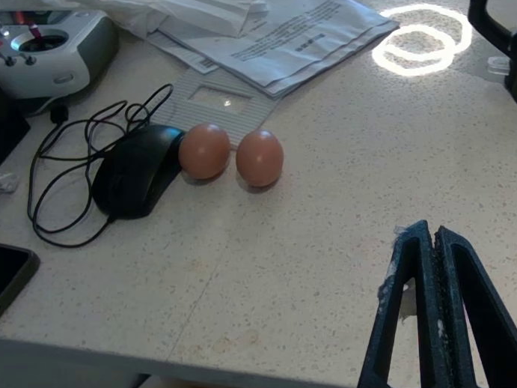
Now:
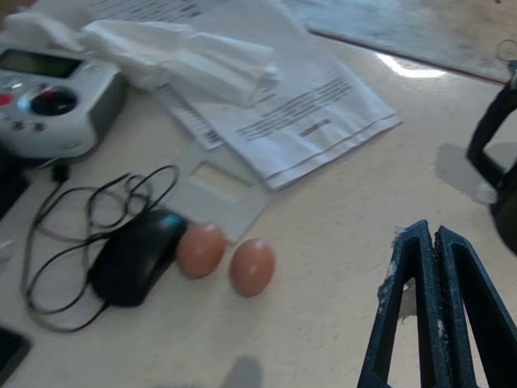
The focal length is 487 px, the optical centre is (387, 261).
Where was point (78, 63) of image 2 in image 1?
[66, 12]
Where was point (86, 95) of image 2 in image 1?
[75, 34]
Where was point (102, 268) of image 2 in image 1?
[104, 182]
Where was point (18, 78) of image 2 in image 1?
[8, 28]
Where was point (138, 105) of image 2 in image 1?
[132, 50]
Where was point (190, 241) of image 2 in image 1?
[190, 142]
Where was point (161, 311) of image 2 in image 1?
[170, 217]
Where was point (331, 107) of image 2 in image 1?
[323, 24]
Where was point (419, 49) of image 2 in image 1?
hidden
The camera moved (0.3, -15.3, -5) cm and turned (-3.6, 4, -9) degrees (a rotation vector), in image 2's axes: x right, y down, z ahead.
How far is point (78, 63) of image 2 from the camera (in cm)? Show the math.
Same point in image 1: (66, 12)
Lens distortion: small
Corrected for the turn = (66, 12) rotated by (3.6, -4, 9) degrees = (51, -96)
Disparity in y = -96 − 63 = -159 px
Pixels from centre = -96 − 261 = -357 px
Depth = (focal length × move down − pixels from centre × move ahead) ÷ disparity = (487 × (-15.3) − (-357) × (-5)) ÷ (-159) = (-7451.1 − 1785) ÷ (-159) = -9236.1 ÷ (-159) = 58.1 cm
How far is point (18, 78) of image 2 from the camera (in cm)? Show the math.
Same point in image 1: (8, 28)
Lens distortion: too large to triangulate
Estimated depth ≈ 53.6 cm
